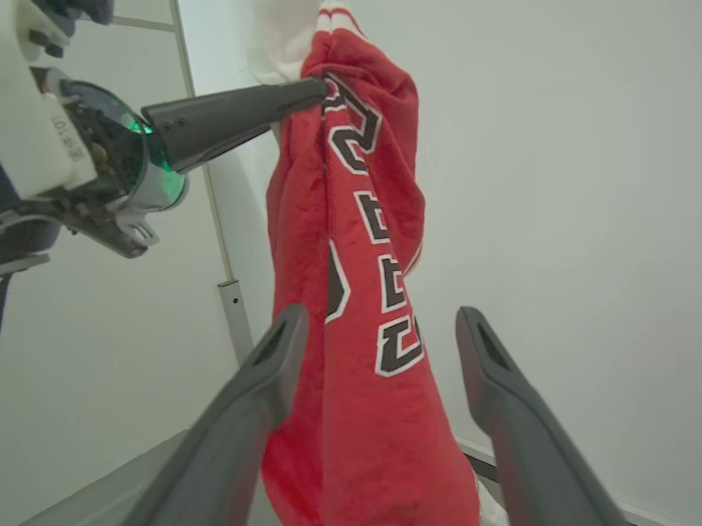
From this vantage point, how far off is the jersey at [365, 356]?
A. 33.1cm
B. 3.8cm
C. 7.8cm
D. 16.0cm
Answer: D
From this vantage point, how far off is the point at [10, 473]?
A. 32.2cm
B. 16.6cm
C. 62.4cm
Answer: C
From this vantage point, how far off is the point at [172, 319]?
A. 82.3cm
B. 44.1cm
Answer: A
